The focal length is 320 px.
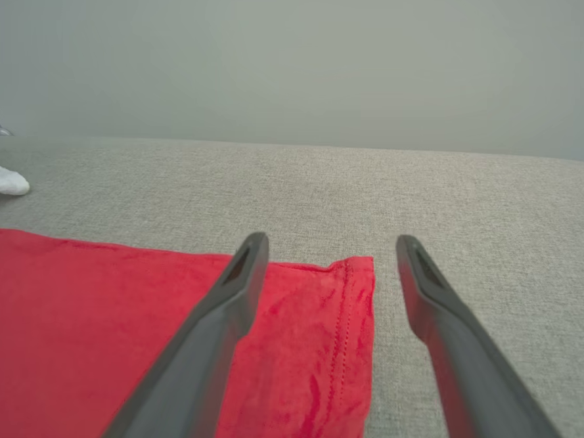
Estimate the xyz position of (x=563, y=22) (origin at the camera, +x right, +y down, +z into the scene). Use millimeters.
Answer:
(332, -241, 353)

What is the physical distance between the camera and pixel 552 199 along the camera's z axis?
9.70 inches

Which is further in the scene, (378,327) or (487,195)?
(487,195)

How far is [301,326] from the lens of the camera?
160mm

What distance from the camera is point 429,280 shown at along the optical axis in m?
0.08

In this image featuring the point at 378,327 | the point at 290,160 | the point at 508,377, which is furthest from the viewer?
the point at 290,160

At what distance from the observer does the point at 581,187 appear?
26.2 cm

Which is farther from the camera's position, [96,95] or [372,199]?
[96,95]

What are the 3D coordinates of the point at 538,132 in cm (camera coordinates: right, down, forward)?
(36.5, -12.9, 44.3)

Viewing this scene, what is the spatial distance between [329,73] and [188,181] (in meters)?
0.29

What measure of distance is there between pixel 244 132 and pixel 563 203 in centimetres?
46.5

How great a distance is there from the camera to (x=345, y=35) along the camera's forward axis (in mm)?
428

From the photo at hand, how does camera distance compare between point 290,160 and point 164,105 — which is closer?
point 290,160

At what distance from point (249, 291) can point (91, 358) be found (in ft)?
0.40

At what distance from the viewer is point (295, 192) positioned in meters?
0.27

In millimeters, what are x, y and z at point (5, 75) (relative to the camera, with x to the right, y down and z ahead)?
(-542, -272, 628)

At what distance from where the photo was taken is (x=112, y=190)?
0.28m

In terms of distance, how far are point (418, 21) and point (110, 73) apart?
498mm

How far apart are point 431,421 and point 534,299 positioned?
0.10 m

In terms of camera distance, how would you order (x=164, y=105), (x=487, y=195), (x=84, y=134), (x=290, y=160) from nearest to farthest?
1. (x=487, y=195)
2. (x=290, y=160)
3. (x=164, y=105)
4. (x=84, y=134)

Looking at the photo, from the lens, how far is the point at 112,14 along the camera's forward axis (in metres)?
0.49

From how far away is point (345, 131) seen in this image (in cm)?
51.6

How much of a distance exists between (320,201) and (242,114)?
0.35 m
